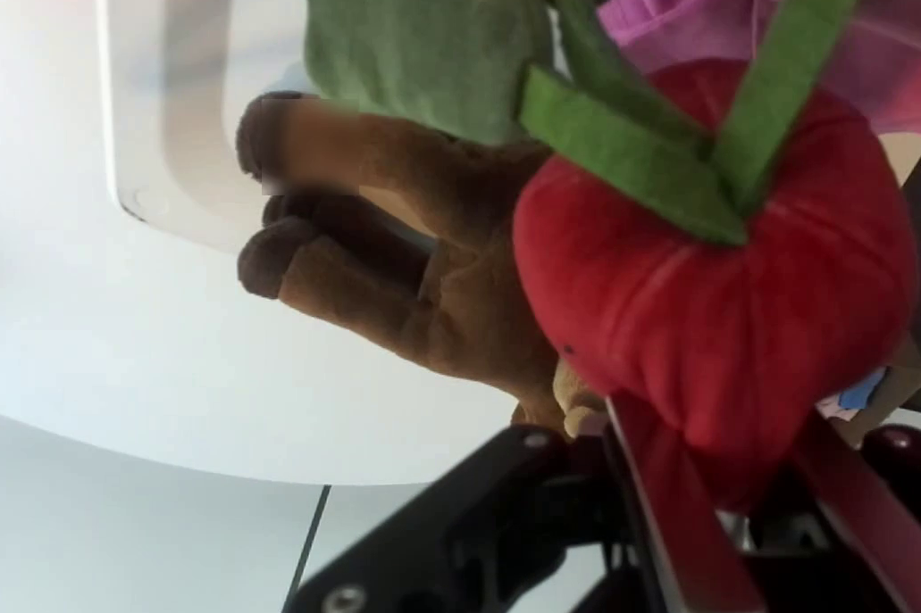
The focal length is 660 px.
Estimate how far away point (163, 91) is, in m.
0.246
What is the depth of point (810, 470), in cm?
10.7
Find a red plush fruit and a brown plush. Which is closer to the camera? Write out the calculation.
Red plush fruit: at (730, 332), depth ≈ 10.7 cm
Brown plush: at (389, 294), depth ≈ 24.3 cm
Depths: 10.7 < 24.3
Closer: red plush fruit
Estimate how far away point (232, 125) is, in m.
0.260
